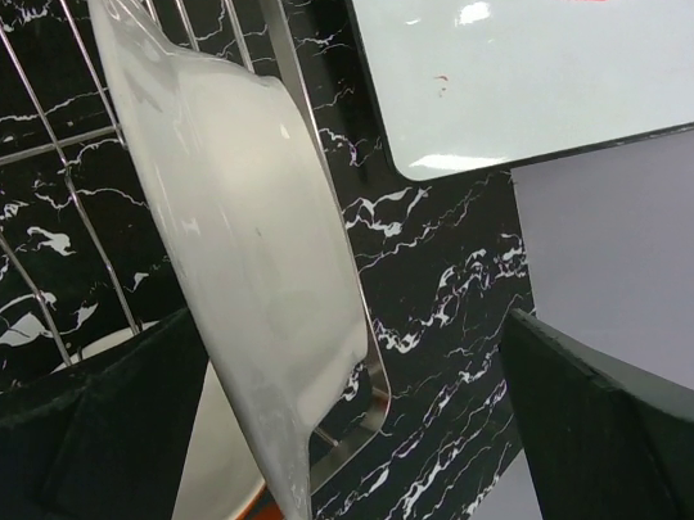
(1) What distance separates point (528, 384) from point (79, 340)? In m, please. Reply in plain English.
Solution: About 0.247 m, straight-line.
(2) What distance separates point (30, 424) from point (640, 317)? In m, please. Reply in plain English.
Solution: approx 0.546 m
(3) Looking at this photo, what's the depth of point (30, 424)? In m, please. Reply in plain English.
Solution: Roughly 0.069 m from the viewpoint.
(4) Need depth of point (640, 317) from the camera. In m, please. Reply in plain English.
Solution: Roughly 0.496 m from the viewpoint.
